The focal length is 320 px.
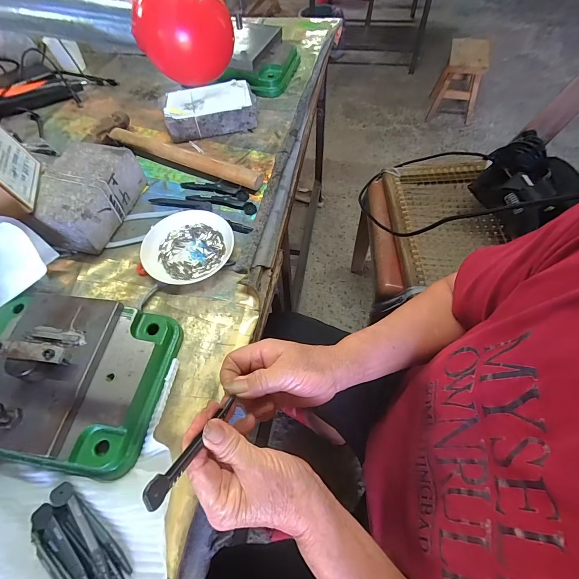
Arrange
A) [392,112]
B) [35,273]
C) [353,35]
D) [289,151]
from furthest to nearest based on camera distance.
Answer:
[353,35] → [392,112] → [289,151] → [35,273]

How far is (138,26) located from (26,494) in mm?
383

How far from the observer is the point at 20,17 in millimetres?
616

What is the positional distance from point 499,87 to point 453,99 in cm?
26.6

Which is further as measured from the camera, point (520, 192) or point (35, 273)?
point (520, 192)

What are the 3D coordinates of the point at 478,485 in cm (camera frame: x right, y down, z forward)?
(12.9, 13.4, 22.1)

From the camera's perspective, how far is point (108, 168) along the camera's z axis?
44.3 cm

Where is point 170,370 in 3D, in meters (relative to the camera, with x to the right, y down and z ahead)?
(-0.122, 0.083, 0.331)

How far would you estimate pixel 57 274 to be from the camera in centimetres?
42.7

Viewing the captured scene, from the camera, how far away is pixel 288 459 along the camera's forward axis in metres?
0.245

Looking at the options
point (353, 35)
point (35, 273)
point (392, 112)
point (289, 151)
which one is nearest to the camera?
point (35, 273)

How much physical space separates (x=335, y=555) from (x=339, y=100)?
1.685 m

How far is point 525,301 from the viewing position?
8.90 inches

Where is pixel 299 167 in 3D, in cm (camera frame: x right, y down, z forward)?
(1.7, -20.2, 53.6)

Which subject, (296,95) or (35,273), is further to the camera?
(296,95)

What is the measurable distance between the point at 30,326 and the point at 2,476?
14.1 centimetres

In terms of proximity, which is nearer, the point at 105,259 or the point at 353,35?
the point at 105,259

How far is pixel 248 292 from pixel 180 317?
0.086 meters

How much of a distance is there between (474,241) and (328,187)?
710mm

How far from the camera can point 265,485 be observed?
0.738ft

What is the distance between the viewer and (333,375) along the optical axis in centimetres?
28.9

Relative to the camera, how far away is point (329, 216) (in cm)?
117.2

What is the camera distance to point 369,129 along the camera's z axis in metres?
1.352
